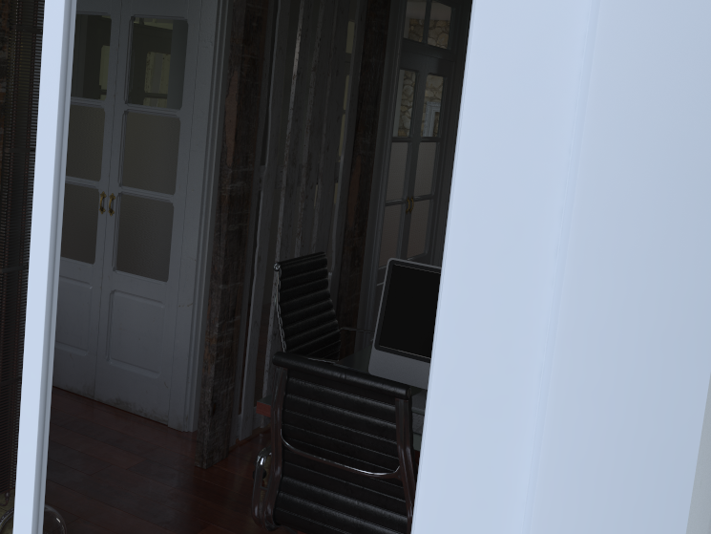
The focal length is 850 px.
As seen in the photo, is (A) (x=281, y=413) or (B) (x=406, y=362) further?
(B) (x=406, y=362)

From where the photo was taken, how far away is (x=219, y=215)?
3.77m

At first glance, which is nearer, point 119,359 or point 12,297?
point 12,297

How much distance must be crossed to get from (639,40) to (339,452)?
7.44ft

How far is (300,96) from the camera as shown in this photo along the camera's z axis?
419 centimetres

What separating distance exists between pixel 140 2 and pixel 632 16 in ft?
13.8

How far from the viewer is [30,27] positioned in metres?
2.66

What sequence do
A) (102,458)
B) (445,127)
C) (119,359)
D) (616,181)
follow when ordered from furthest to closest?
(445,127) → (119,359) → (102,458) → (616,181)

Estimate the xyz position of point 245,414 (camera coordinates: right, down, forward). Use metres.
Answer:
(-0.55, 0.73, 4.29)

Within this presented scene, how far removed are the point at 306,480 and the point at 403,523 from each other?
12.6 inches

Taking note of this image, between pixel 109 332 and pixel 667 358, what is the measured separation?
446 cm

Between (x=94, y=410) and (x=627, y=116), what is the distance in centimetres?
451

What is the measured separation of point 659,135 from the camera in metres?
0.32

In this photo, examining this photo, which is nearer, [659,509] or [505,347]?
[659,509]

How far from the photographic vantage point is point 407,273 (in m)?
2.98

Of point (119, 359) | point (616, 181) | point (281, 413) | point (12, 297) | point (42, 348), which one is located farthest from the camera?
point (119, 359)

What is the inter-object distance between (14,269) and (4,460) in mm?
672

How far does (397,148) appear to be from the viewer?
213 inches

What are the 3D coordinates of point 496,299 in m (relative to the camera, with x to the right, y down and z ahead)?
(0.06, 0.01, 0.37)

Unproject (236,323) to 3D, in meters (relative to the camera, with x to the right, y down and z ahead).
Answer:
(-0.56, 0.26, 3.98)

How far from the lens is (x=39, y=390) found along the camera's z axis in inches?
21.4

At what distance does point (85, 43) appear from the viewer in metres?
4.37

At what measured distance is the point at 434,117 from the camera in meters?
5.88
